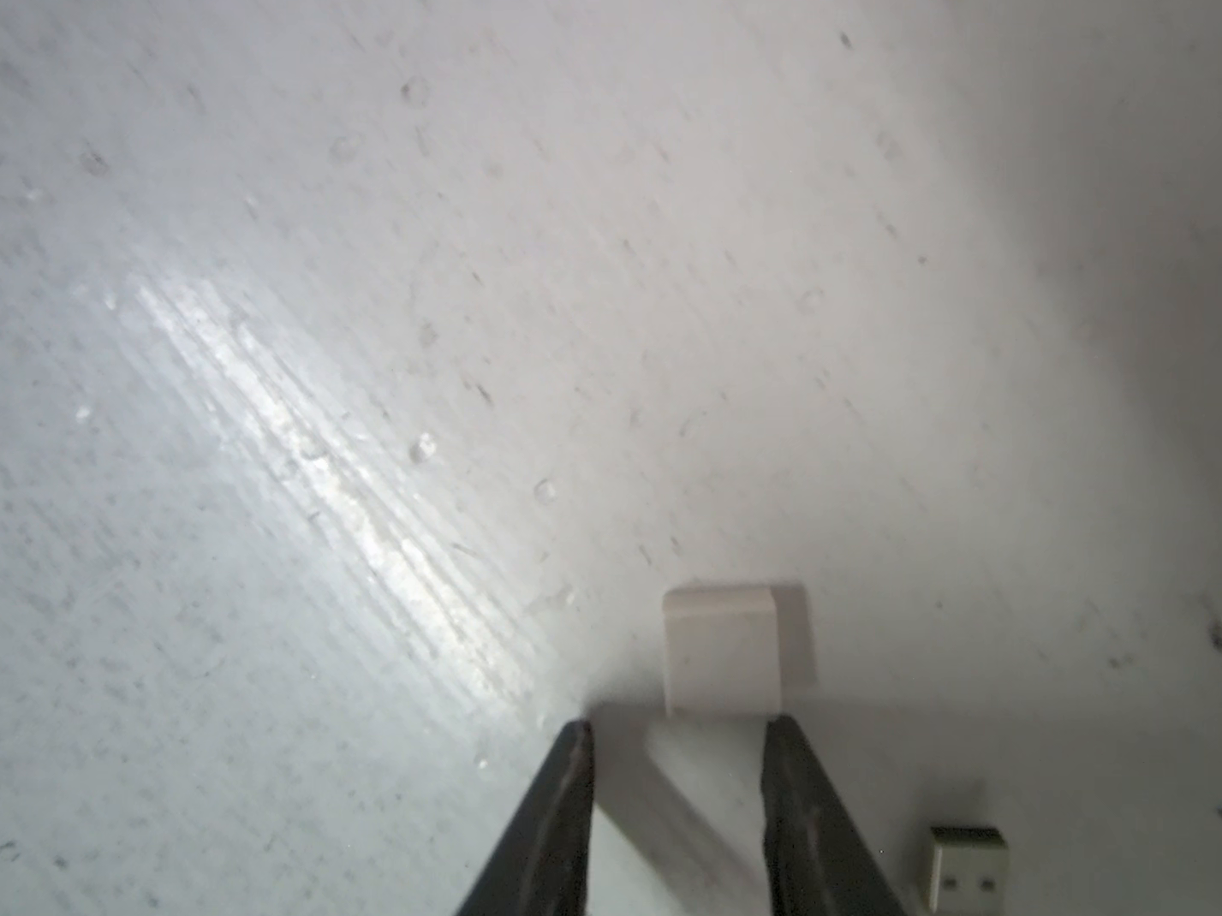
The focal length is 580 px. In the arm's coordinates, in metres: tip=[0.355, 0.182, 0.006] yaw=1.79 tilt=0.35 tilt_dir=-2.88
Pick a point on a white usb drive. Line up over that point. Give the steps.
White usb drive: pixel (966, 870)
Where the gripper would land: (681, 746)
Gap right in the picture ≈ 0.047 m
Gap up in the picture ≈ -0.017 m
Picture right, in the arm's axes = (cos(yaw), sin(yaw)) = (cos(1.79), sin(1.79)) = (-0.217, 0.976)
Picture up, in the arm's axes = (-sin(yaw), cos(yaw)) = (-0.976, -0.217)
Move = gap right × picture right + gap up × picture up = 0.047 × (-0.217, 0.976) + (-0.017) × (-0.976, -0.217) = (0.006, 0.050) m
Target = tip + move = (0.355, 0.182) + (0.006, 0.050) = (0.361, 0.232) m
Distance to move = √(0.006² + 0.050²) = 0.050 m
Lined up already (within 0.02 m)? 0.050 ≥ 0.02, so no
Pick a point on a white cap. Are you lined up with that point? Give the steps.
White cap: pixel (720, 651)
Where the gripper would land: (681, 746)
Gap right in the picture ≈ 0.006 m
Gap up in the picture ≈ 0.017 m
Picture right, in the arm's axes = (cos(yaw), sin(yaw)) = (cos(1.79), sin(1.79)) = (-0.217, 0.976)
Picture up, in the arm's axes = (-sin(yaw), cos(yaw)) = (-0.976, -0.217)
Move = gap right × picture right + gap up × picture up = 0.006 × (-0.217, 0.976) + 0.017 × (-0.976, -0.217) = (-0.018, 0.002) m
Target = tip + move = (0.355, 0.182) + (-0.018, 0.002) = (0.337, 0.184) m
Distance to move = √((-0.018)² + 0.002²) = 0.018 m
Lined up (within 0.02 m)? 0.018 < 0.02, so yes
